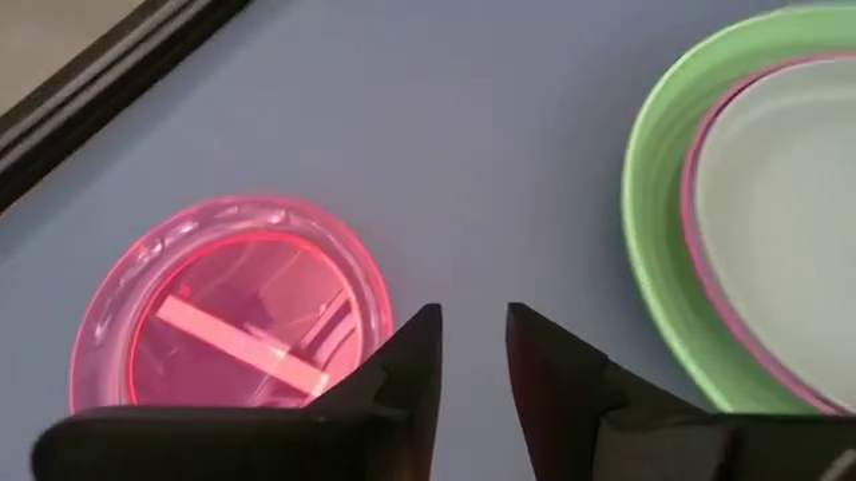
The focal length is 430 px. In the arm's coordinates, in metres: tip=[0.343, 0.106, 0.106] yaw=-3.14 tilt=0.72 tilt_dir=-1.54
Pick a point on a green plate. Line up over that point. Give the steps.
Green plate: pixel (800, 31)
Going straight down, the gripper lands at: (459, 366)
Offset right in the picture ≈ 0.186 m
Offset up in the picture ≈ 0.169 m
Picture right, in the arm's axes = (cos(yaw), sin(yaw)) = (cos(-3.14), sin(-3.14)) = (-1.000, -0.002)
Picture up, in the arm's axes = (-sin(yaw), cos(yaw)) = (0.002, -1.000)
Move = offset right × picture right + offset up × picture up = 0.186 × (-1.000, -0.002) + 0.169 × (0.002, -1.000) = (-0.186, -0.169) m
Target = tip + move = (0.343, 0.106) + (-0.186, -0.169) = (0.157, -0.063) m
Distance to move = √((-0.186)² + (-0.169)²) = 0.251 m
Already lined up (within 0.02 m)? 0.251 ≥ 0.02, so no
